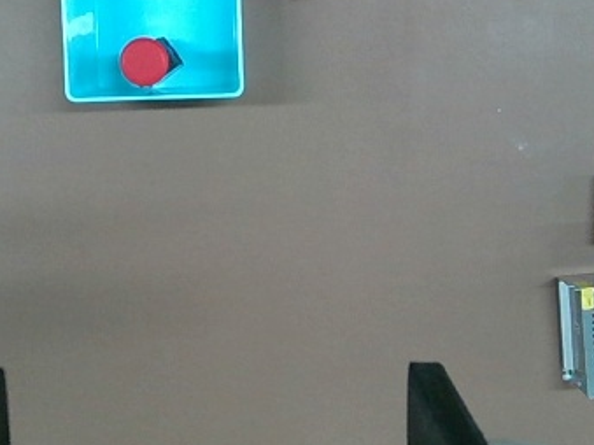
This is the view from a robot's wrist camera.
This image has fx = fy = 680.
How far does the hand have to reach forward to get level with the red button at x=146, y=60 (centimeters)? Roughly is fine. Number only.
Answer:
38
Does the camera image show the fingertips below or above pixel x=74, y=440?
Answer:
above
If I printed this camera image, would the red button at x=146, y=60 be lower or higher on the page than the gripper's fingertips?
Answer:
higher
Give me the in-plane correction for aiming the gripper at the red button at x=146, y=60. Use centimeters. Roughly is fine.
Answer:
7 left, then 8 up
